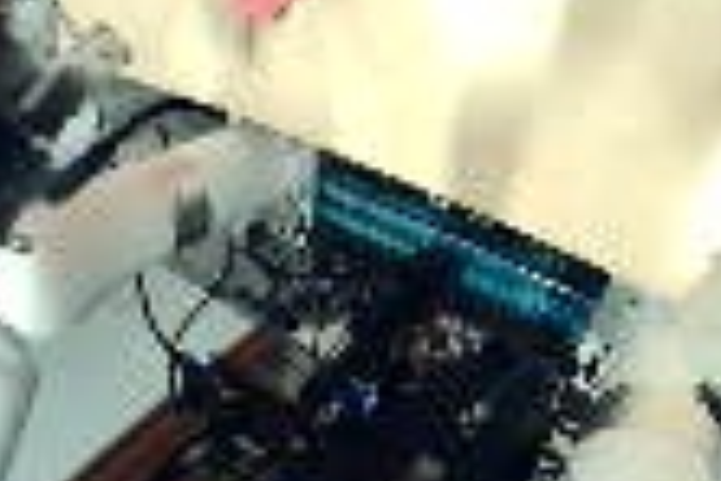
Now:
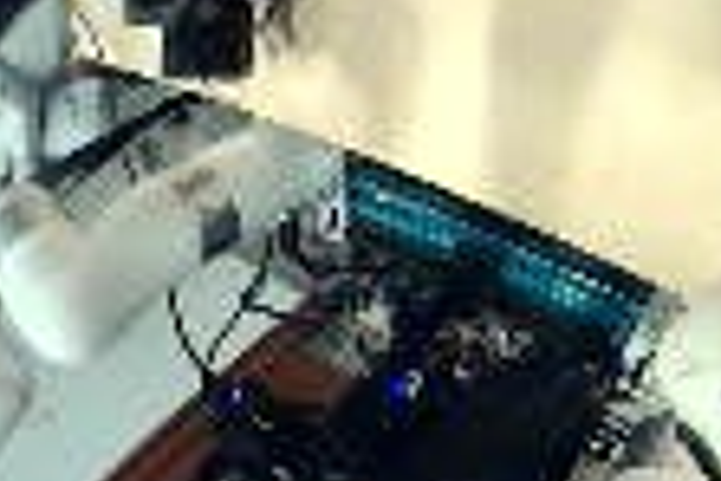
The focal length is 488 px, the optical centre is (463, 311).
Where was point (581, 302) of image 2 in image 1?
[537, 302]
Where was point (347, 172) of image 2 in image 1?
[317, 175]
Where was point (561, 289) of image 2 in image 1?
[519, 290]
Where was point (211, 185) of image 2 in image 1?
[188, 172]
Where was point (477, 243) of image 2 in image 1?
[438, 246]
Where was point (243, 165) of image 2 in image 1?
[218, 161]
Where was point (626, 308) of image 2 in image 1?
[582, 306]
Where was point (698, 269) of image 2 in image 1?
[660, 261]
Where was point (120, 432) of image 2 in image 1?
[63, 450]
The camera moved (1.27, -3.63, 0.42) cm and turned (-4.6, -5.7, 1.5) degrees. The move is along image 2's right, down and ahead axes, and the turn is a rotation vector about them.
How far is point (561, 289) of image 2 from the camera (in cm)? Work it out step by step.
Match in image 1: (519, 290)
Lens distortion: small
Without the rotation = (519, 290) rotated by (4.6, 5.7, -1.5) degrees = (568, 248)
Shift in y = 248 - 289 = -41 px
Pixels from centre = 248 - 311 = -63 px
Depth = (focal length · move down - pixels from centre · move ahead) / shift = (488 · (-3.63) - (-63) · 0.42) / (-41) = (-1771.44 - (-26.46)) / (-41) = -1744.98 / (-41) = 42.6 cm
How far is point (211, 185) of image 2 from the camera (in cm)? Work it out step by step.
Match in image 1: (188, 172)
Lens distortion: too large to triangulate
Depth ≈ 39.2 cm
